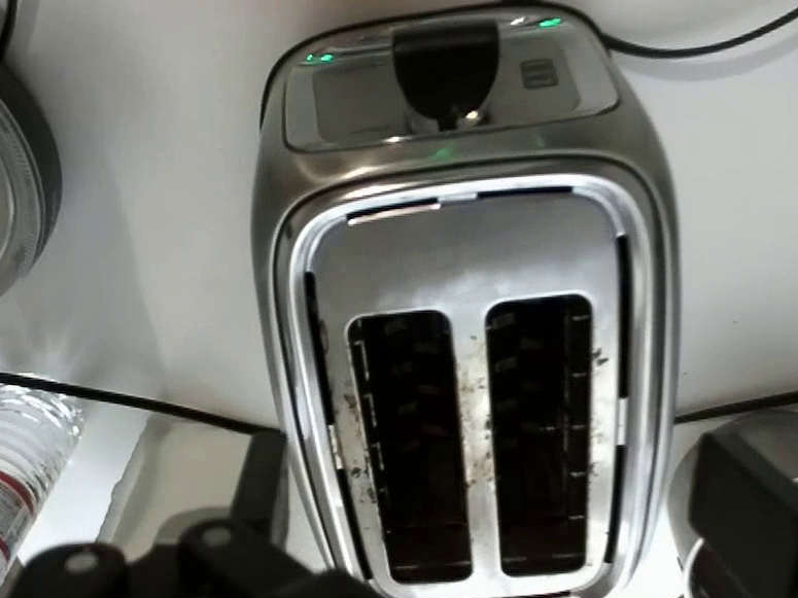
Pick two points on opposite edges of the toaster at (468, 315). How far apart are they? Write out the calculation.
Real span ≈ 14.2 cm
Endpoints: (266, 341), (676, 289)
Span in pixels = √((676 − 266)² + (341 − 289)²) = 413 px
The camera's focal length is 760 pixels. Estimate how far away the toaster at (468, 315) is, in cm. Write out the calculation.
Depth = focal length × real span / span in pixels = 760 × 14.2 / 413 = 26.1 cm
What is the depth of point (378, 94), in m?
0.287
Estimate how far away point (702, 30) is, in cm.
37.4
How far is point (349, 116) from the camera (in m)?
0.277
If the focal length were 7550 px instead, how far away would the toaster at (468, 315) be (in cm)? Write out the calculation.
Depth = focal length × real span / span in pixels = 7550 × 14.2 / 413 = 259.6 cm
